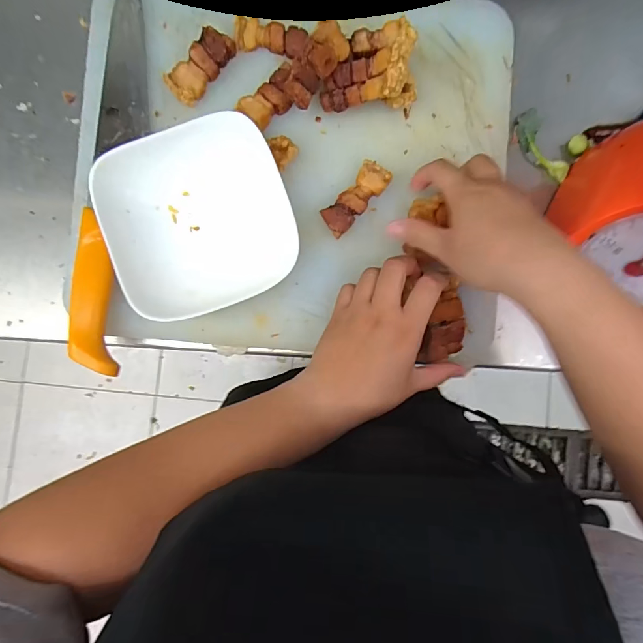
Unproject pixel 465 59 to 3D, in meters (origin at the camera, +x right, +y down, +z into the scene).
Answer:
(0.135, -0.246, 0.374)

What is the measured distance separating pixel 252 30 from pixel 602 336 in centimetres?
37.4

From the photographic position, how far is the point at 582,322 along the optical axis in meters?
0.234

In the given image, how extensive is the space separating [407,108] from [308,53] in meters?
0.100

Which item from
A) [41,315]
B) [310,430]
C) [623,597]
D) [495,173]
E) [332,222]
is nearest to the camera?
[623,597]

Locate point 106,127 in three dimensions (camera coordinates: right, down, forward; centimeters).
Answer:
(-19.1, -17.3, 35.5)

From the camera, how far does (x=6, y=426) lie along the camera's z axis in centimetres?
118.3

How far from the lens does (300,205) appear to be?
0.357m

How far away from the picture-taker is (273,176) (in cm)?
32.3

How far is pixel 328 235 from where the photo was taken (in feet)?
1.196

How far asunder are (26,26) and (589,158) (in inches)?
22.00

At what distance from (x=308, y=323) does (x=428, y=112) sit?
8.89 inches

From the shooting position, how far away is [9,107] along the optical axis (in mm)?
387

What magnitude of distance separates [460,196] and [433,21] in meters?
0.215

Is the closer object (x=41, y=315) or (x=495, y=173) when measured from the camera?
(x=495, y=173)

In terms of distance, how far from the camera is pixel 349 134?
1.218 feet

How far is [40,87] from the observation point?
38.9 centimetres

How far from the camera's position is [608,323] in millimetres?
227

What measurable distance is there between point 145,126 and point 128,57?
0.209 ft

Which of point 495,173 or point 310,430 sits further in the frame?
point 495,173

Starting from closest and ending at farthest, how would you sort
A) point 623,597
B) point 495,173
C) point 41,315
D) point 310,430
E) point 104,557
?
point 623,597
point 104,557
point 310,430
point 495,173
point 41,315

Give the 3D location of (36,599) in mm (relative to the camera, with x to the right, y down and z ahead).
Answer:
(-136, 132, 190)

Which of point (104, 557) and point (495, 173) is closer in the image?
point (104, 557)
